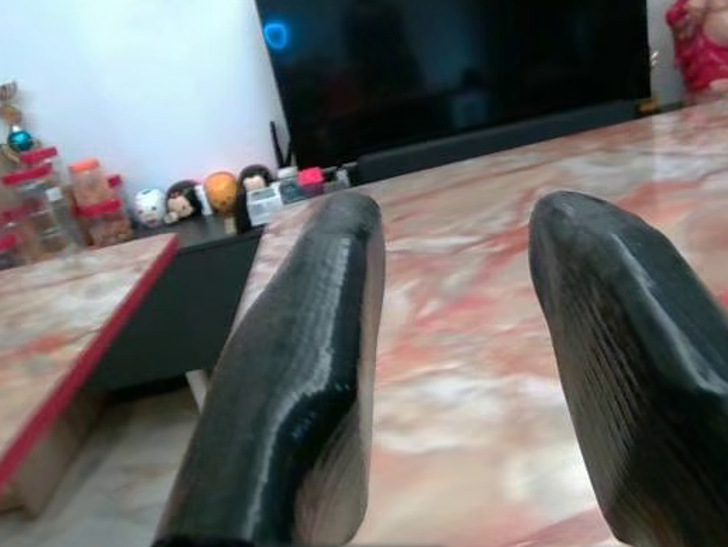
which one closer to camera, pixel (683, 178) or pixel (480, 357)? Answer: Pixel (480, 357)
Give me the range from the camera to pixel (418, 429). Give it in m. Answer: 0.326 meters
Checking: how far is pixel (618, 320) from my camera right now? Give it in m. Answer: 0.064 meters
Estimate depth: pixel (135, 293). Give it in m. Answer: 0.721 meters
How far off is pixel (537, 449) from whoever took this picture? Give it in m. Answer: 0.289 meters
